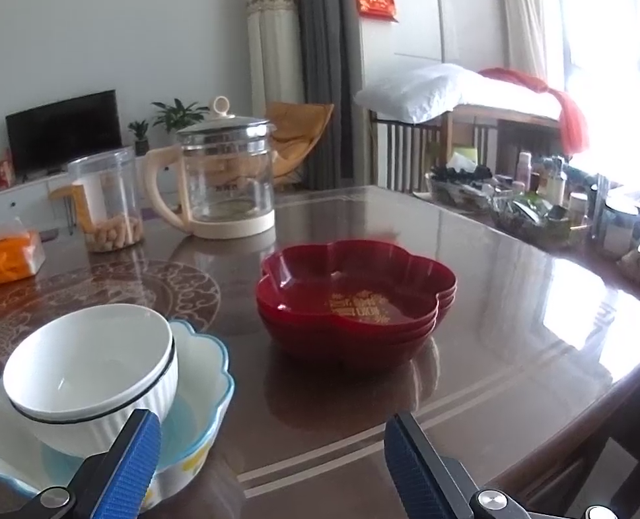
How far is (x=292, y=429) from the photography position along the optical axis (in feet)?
0.86

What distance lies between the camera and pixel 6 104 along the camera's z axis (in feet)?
7.28

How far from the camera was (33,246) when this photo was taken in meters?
0.52

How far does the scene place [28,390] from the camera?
194mm

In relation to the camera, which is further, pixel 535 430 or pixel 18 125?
pixel 18 125

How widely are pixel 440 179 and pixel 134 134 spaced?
250.1cm

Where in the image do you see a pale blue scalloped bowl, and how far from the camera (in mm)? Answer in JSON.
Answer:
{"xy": [201, 376], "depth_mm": 265}

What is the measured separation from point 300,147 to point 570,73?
2423 mm

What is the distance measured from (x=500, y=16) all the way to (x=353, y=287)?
364.6cm

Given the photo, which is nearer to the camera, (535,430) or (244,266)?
(535,430)

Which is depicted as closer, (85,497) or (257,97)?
(85,497)

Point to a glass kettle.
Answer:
(224, 178)

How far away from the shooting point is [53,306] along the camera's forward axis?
42.9 centimetres

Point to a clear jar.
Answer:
(106, 204)

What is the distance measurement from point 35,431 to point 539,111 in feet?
9.23

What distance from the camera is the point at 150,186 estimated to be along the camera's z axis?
0.59 metres

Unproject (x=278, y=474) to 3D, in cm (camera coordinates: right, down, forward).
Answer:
(-2.3, 13.1, 22.4)

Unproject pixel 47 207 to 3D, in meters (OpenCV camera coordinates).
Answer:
(-1.931, -0.437, 2.449)

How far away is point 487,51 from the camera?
2917mm

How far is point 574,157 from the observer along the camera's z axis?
2556mm
